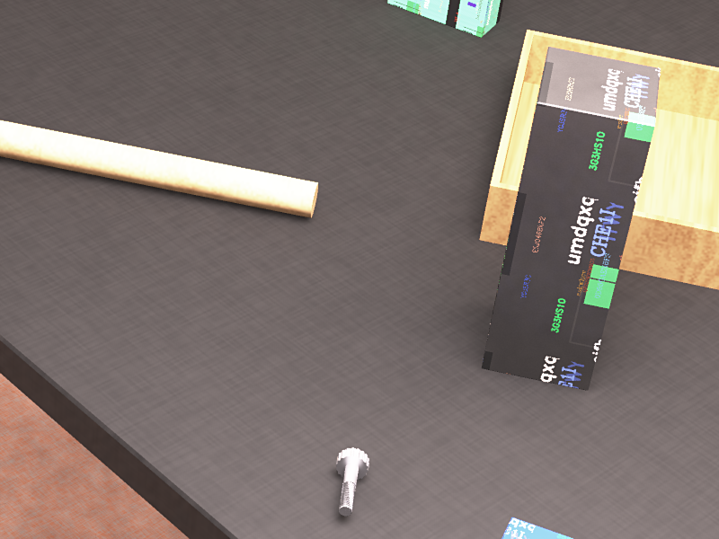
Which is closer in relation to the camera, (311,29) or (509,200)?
(509,200)

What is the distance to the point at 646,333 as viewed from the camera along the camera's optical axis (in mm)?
1289

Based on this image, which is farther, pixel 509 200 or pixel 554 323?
pixel 509 200

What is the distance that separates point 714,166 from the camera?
4.812 ft

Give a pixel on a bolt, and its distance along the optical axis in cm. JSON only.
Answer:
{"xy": [350, 472], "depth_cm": 112.1}

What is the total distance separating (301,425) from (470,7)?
53.0 cm

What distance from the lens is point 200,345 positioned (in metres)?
1.220

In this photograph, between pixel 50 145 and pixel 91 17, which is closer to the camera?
pixel 50 145

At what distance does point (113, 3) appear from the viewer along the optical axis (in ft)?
5.121

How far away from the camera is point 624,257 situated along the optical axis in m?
1.340

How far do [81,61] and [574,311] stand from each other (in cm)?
48.5

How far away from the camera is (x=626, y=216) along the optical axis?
1.152 m

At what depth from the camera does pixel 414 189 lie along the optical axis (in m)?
1.395

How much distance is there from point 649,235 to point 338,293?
221 mm

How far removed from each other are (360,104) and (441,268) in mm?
212

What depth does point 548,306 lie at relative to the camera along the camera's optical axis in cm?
119.9

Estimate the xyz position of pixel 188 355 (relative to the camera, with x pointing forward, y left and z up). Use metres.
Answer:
(1.210, 0.107, -0.054)

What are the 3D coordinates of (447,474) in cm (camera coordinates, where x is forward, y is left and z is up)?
(115.0, -5.2, -12.2)
